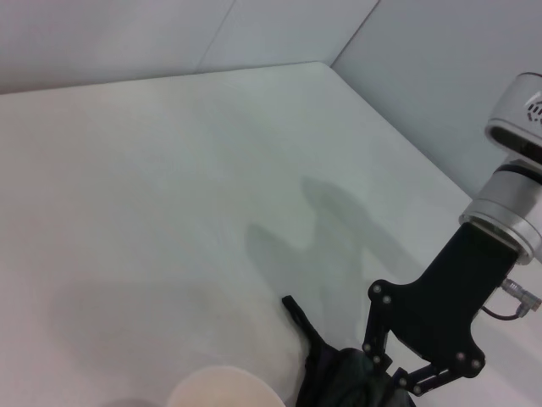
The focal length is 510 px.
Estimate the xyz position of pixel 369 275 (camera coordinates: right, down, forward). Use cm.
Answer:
(10.9, 7.2, 54.1)

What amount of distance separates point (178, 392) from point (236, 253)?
0.701 feet

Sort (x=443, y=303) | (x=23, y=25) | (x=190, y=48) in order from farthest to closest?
(x=190, y=48), (x=23, y=25), (x=443, y=303)

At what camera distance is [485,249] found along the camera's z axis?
0.359 m

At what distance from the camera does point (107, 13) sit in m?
0.446

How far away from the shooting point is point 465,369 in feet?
1.085

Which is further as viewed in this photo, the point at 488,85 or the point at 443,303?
the point at 488,85

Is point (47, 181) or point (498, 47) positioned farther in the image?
point (498, 47)

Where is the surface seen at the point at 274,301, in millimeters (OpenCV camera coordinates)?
(8, 80, 434)

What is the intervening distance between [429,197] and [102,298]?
55.6 cm

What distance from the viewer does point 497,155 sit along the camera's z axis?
81.6 cm

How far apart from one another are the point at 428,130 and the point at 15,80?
647 millimetres

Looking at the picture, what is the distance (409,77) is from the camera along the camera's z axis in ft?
2.814

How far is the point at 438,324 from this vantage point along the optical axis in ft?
1.130

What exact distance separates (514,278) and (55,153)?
2.072 ft

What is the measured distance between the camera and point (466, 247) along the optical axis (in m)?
0.362

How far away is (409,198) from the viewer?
0.726m

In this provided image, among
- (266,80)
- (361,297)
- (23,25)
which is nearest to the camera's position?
(23,25)

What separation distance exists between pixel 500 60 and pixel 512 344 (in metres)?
0.416

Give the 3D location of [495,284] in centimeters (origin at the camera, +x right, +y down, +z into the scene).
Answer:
(15.5, 5.3, 34.9)

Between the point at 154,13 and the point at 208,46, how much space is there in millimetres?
116

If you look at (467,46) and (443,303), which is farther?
(467,46)

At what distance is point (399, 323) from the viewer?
1.151 ft
